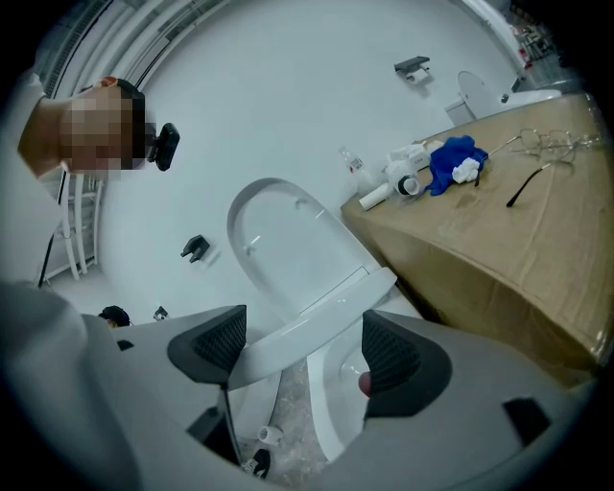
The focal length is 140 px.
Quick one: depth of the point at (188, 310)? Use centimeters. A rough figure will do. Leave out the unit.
101
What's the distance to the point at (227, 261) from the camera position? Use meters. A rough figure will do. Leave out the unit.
0.83
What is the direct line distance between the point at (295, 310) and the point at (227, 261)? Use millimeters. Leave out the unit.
559
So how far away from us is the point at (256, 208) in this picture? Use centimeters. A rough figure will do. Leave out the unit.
50
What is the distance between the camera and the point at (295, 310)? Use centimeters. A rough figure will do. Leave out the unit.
53
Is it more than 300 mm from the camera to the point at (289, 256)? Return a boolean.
true
